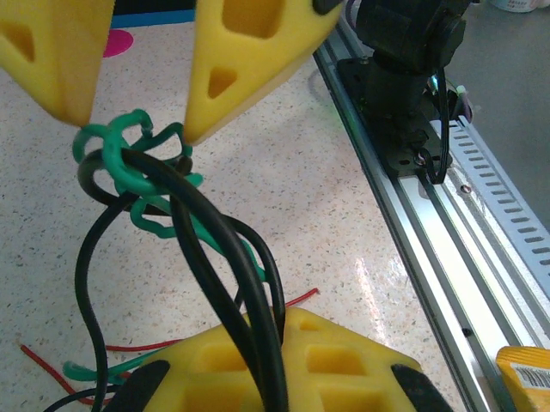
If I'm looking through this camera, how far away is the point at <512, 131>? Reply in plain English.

Around 376 mm.

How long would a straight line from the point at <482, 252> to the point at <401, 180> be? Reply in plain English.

Estimated: 97 mm.

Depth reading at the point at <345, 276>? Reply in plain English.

274 mm or so.

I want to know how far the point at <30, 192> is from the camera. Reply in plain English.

Estimated at 324 mm.

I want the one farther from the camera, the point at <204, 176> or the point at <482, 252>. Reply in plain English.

The point at <204, 176>, by depth.

